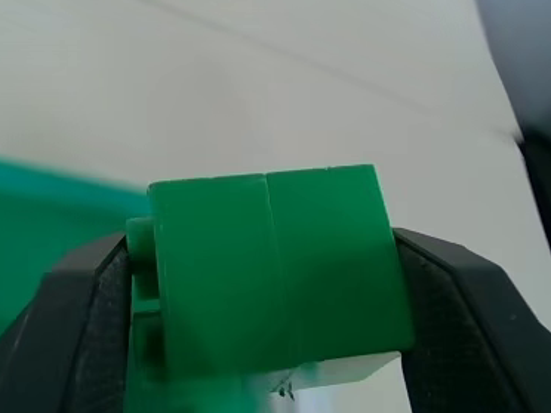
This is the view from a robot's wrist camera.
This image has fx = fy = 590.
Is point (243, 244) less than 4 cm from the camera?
Nope
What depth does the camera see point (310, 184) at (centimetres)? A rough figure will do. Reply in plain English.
The depth is 10 cm.
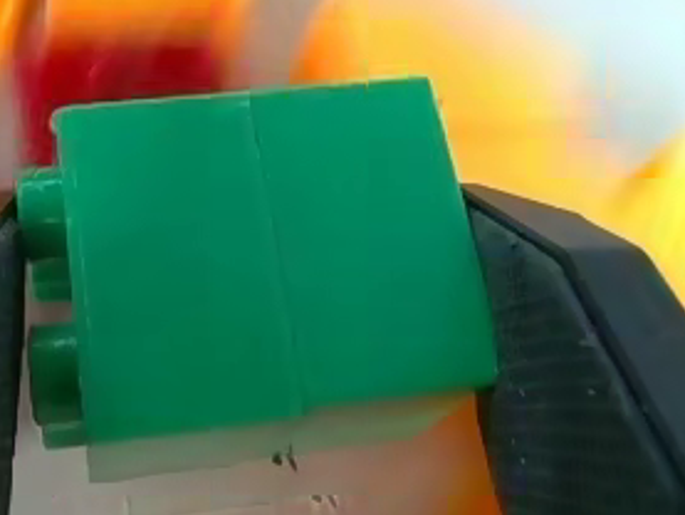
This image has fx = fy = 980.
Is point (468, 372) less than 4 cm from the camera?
Nope
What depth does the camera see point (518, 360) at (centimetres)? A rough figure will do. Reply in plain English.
The depth is 9 cm.
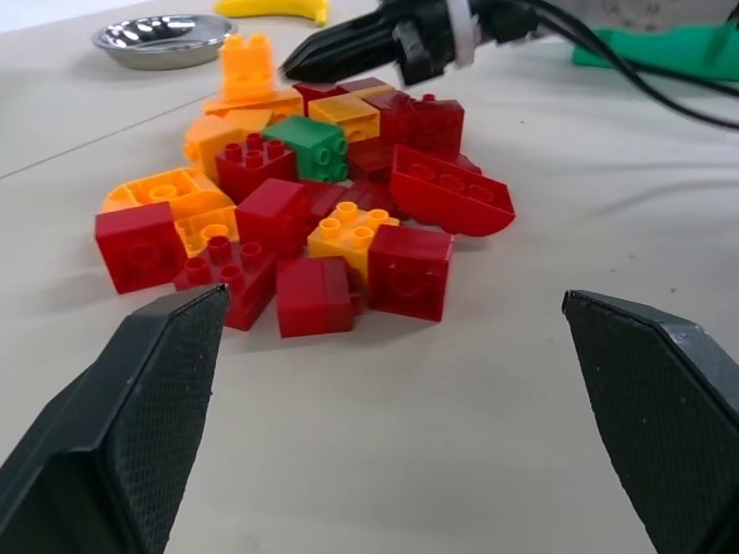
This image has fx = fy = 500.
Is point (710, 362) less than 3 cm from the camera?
Nope
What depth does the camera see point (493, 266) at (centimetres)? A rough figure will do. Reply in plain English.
The depth is 24 cm.
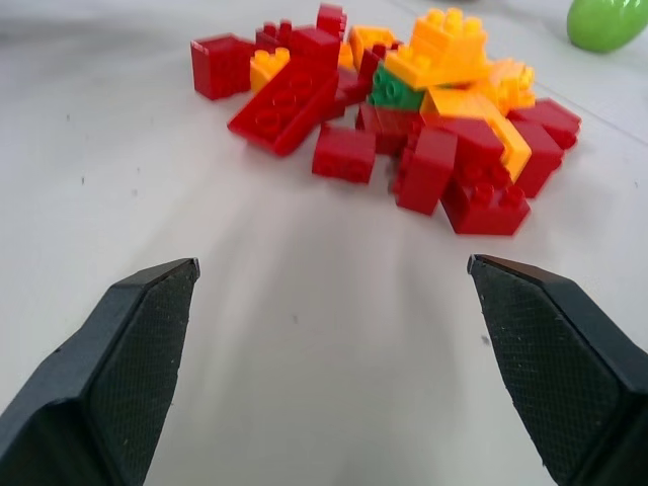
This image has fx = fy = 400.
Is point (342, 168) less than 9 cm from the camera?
Nope
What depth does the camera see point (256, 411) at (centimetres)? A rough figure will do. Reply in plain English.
The depth is 12 cm.
